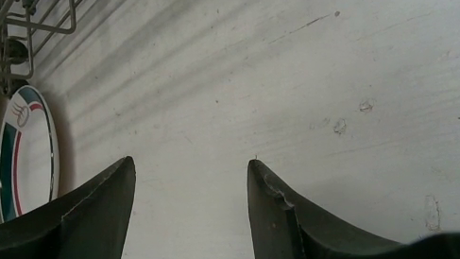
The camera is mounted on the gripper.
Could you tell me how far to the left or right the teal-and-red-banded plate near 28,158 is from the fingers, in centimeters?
Left: 22.5 centimeters.
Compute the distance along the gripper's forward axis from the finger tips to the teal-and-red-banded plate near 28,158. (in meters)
0.188 meters.
